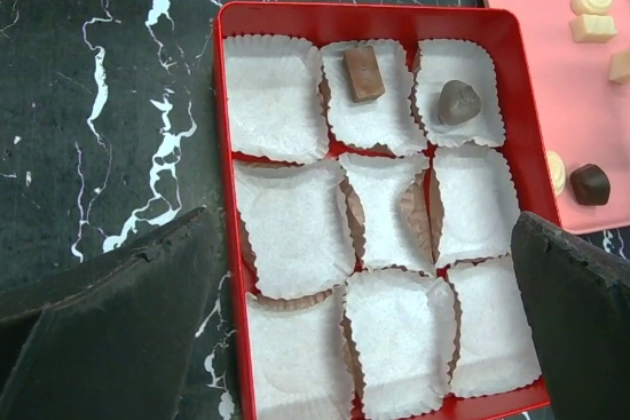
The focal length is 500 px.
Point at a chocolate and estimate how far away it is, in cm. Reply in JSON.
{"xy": [592, 28], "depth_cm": 41.6}
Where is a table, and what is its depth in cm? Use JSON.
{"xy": [65, 112], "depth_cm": 29.5}
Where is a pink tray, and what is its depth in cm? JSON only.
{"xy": [535, 22], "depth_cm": 41.7}
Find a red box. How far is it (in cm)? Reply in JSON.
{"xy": [352, 10], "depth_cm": 30.8}
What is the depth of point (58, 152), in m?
0.289
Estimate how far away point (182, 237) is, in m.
0.123
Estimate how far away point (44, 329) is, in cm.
7.1
